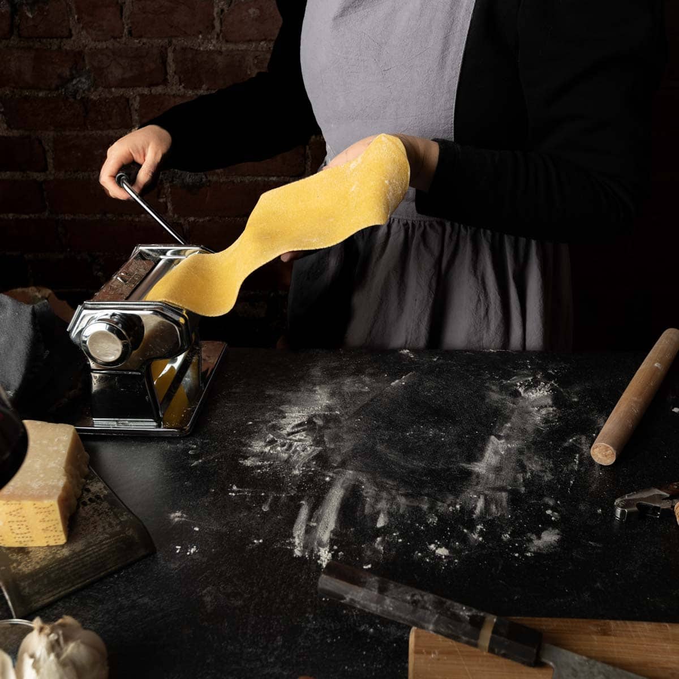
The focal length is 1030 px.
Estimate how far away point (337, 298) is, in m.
1.129
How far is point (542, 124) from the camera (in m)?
0.965
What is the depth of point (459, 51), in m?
0.976
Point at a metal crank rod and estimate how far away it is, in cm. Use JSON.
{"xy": [146, 206], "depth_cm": 103.3}
